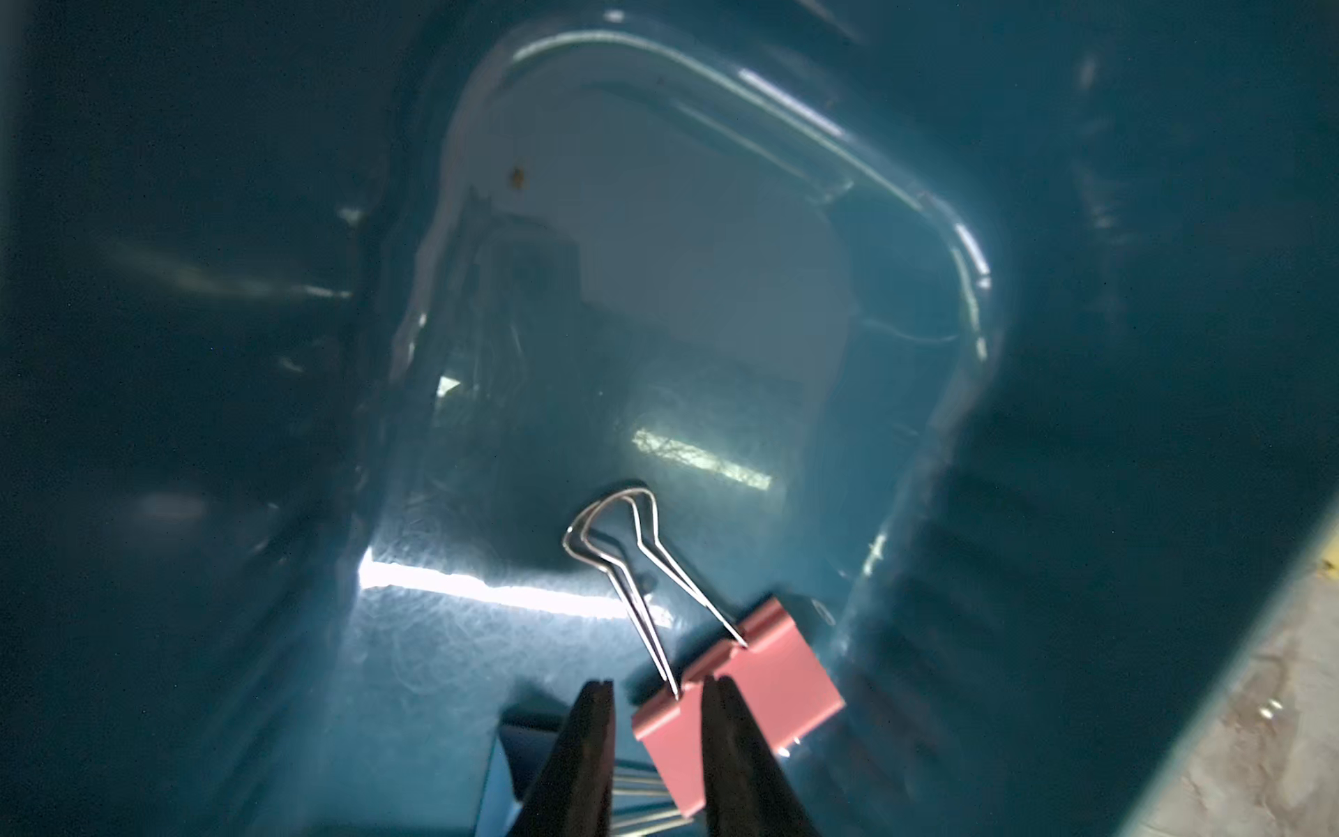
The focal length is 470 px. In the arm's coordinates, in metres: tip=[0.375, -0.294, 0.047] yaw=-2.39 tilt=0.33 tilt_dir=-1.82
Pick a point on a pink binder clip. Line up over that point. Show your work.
Pink binder clip: at (788, 690)
Spot straight below the gripper: (631, 615)
Error right in the image ≈ 0.038 m
Error up in the image ≈ -0.019 m
Image right, in the arm's axes = (cos(yaw), sin(yaw)) = (cos(-2.39), sin(-2.39)) = (-0.731, -0.683)
Image up, in the arm's axes = (-sin(yaw), cos(yaw)) = (0.683, -0.731)
Move = error right * image right + error up * image up = 0.038 * (-0.731, -0.683) + (-0.019) * (0.683, -0.731) = (-0.041, -0.012) m
New position = tip + move = (0.375, -0.294) + (-0.041, -0.012) = (0.334, -0.306) m
Distance to move = sqrt((-0.041)^2 + (-0.012)^2) = 0.043 m
Lined up already (within 0.02 m)? 0.043 >= 0.02, so no
